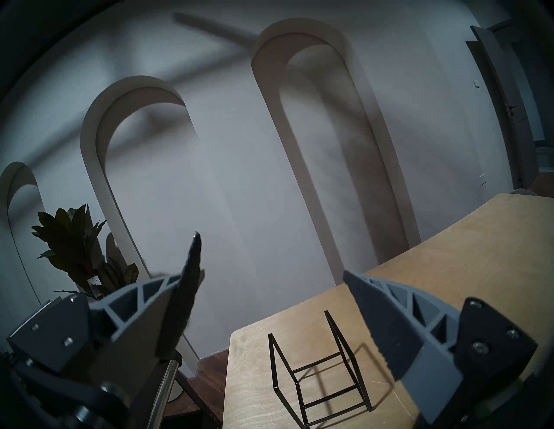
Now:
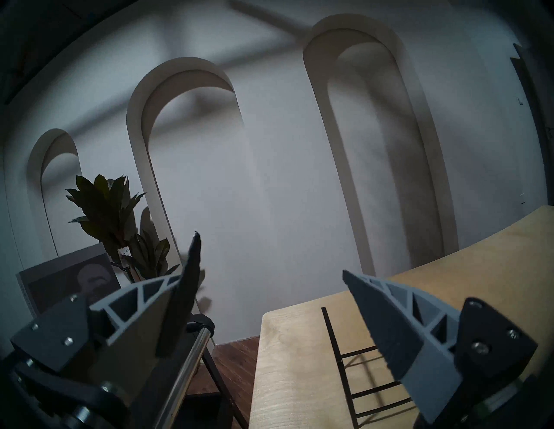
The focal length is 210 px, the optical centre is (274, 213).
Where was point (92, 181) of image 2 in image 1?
[53, 215]
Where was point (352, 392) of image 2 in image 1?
[305, 402]
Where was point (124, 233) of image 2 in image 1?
[91, 262]
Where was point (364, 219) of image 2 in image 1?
[327, 218]
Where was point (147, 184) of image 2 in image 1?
[108, 209]
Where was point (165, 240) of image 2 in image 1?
[133, 264]
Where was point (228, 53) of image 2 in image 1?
[177, 68]
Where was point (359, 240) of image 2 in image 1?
[324, 239]
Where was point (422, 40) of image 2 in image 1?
[370, 38]
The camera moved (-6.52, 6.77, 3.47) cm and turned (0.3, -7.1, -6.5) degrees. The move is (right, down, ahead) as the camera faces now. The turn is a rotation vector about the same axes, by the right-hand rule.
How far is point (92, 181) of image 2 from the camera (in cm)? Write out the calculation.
In image 1: (53, 215)
Lens distortion: too large to triangulate
Depth ≈ 137.8 cm
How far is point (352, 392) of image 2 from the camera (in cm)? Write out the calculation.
In image 1: (305, 402)
Lens distortion: too large to triangulate
Depth ≈ 29.2 cm
